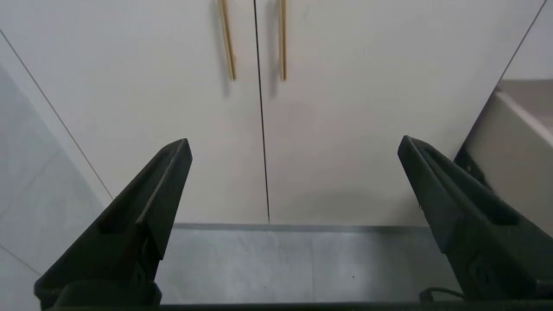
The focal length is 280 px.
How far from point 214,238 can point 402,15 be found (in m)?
0.79

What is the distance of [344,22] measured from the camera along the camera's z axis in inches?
16.54

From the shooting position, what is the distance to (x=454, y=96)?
1.660ft

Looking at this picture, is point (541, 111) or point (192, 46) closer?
point (192, 46)

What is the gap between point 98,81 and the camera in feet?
1.63

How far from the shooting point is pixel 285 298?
2.534 feet

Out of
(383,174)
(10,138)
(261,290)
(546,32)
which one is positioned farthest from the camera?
(261,290)

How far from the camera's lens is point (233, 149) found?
0.61 meters

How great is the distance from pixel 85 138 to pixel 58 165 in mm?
95

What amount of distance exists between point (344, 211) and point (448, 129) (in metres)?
0.33

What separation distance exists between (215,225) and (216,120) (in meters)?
0.48

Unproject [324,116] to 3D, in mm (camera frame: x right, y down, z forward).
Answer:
(93, -84, 542)

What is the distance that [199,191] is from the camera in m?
0.71

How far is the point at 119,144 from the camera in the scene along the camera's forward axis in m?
0.60

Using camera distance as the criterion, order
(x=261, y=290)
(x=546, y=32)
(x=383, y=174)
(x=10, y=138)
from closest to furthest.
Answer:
(x=546, y=32)
(x=10, y=138)
(x=383, y=174)
(x=261, y=290)

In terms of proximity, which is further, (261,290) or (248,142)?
(261,290)

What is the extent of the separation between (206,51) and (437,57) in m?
0.38

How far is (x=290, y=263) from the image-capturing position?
0.85 meters

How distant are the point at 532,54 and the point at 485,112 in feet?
0.41

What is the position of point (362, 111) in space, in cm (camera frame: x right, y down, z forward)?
(16.4, -9.1, 53.4)

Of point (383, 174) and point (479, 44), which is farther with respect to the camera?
point (383, 174)

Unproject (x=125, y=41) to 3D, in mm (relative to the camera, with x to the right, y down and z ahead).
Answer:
(-240, -189, 446)

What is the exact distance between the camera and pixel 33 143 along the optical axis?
0.55 m
